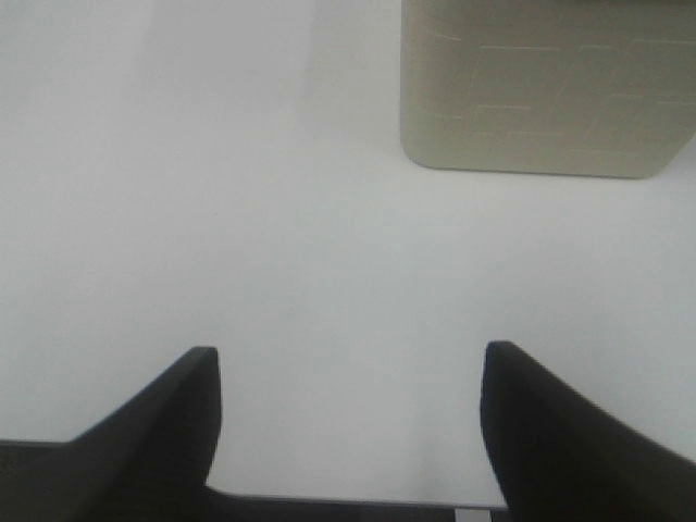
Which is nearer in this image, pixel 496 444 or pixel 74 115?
pixel 496 444

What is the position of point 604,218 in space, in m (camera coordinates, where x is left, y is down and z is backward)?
(-0.192, -0.018, -0.412)

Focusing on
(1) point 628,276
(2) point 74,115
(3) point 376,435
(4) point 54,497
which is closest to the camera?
(4) point 54,497

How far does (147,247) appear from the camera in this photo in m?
0.40

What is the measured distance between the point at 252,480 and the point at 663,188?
0.37m

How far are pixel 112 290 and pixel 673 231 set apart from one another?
1.338 feet

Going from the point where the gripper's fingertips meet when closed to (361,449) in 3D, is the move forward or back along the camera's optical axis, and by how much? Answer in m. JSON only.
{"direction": "forward", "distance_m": 0.206}

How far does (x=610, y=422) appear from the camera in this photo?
0.09 metres

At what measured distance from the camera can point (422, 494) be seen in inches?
12.36

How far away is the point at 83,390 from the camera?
347 mm

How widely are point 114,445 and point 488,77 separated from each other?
31.9 centimetres

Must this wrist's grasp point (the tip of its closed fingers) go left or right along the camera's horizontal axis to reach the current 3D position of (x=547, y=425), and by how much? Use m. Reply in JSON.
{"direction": "right", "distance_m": 0.032}

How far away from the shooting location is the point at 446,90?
14.05 inches

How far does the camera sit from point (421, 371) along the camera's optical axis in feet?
1.15

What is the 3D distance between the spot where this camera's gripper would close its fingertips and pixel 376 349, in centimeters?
24.3

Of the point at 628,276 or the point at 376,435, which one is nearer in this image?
the point at 376,435

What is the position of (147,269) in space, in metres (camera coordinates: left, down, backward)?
(0.144, 0.019, -0.392)

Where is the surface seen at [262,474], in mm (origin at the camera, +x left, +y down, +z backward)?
(50, 136, -321)

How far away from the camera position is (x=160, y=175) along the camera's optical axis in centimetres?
43.6

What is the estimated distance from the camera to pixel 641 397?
34.2 cm

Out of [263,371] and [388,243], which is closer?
[263,371]

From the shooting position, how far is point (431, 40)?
32.5 cm

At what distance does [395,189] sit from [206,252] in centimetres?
15.2

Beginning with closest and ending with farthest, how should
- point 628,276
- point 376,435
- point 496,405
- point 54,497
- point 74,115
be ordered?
point 54,497 → point 496,405 → point 376,435 → point 628,276 → point 74,115

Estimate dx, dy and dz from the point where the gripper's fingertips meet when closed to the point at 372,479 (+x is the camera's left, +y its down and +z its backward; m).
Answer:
(-0.014, 0.106, -0.198)

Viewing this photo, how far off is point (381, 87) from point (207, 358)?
41.5 cm

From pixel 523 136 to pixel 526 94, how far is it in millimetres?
44
